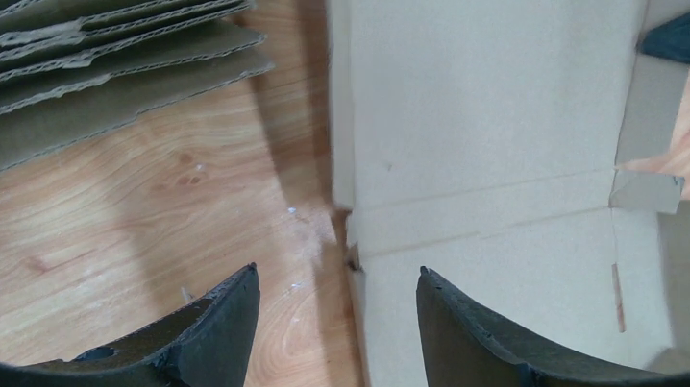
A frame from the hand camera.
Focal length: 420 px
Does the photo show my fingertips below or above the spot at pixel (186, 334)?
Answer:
above
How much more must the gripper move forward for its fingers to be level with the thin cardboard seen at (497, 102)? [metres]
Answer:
0.128 metres
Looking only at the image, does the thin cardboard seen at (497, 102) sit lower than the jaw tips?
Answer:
no
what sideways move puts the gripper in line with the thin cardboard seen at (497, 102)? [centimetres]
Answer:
9.2 centimetres to the right
